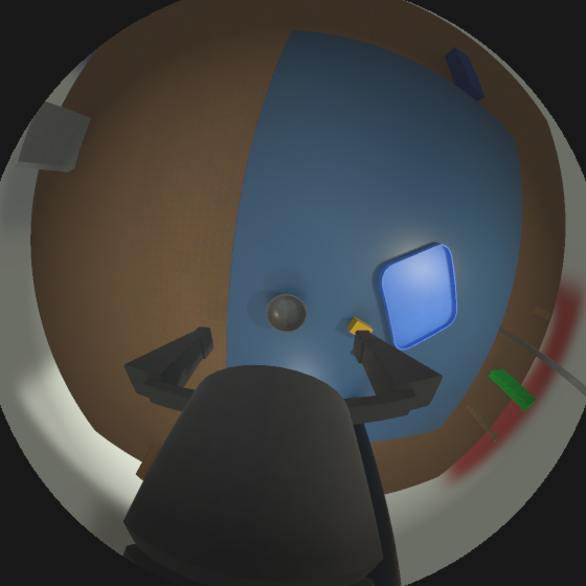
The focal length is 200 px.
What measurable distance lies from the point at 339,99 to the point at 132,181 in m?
1.380

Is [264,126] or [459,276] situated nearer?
[264,126]

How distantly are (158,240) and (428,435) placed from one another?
338.3cm

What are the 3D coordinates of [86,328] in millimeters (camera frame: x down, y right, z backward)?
(371, -2188, -1203)

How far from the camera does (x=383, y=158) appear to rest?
35.5 centimetres

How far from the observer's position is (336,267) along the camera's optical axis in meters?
0.432

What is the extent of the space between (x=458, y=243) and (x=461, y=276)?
102 mm

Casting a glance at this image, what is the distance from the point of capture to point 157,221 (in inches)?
37.62

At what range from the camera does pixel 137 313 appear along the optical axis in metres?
1.129

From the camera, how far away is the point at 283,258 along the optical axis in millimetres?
428

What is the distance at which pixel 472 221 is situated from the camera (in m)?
0.382

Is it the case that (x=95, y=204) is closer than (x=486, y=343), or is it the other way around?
(x=486, y=343)

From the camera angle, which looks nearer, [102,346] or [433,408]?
[433,408]

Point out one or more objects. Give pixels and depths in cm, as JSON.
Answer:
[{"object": "bowl", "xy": [286, 313], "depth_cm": 45.9}, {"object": "tray", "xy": [419, 295], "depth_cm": 44.4}, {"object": "block", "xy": [358, 325], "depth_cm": 44.1}]

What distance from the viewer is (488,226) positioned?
380 millimetres

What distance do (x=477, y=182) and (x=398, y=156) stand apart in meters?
0.323

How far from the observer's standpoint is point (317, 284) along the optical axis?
44.3 cm

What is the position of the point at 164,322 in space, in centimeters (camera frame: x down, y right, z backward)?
(20.7, -88.9, -114.2)
